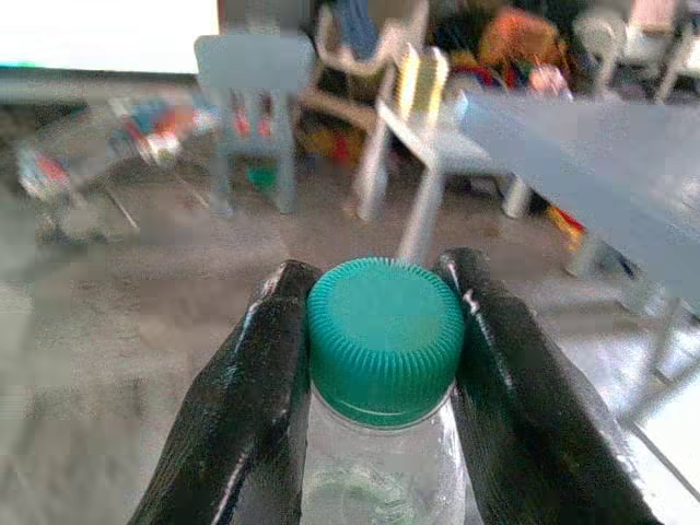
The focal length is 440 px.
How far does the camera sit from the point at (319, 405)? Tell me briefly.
Close to 8.3cm.
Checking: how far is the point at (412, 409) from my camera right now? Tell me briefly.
Depth: 7.7cm.
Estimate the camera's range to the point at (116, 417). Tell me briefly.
Roughly 91.7cm.
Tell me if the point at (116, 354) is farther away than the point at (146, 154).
no
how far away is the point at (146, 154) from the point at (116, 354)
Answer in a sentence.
They're about 62.3cm apart.
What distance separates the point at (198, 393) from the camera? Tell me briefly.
Depth: 6.3cm.
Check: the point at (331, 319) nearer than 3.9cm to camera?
no
